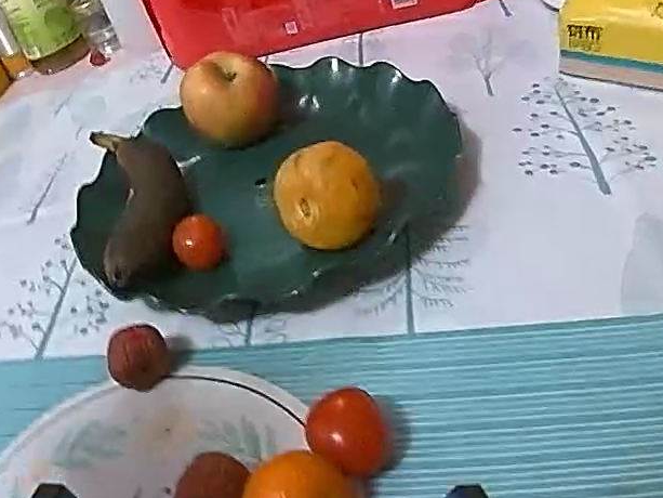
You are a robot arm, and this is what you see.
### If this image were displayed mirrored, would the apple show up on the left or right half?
Right

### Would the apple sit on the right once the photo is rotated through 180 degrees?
Yes

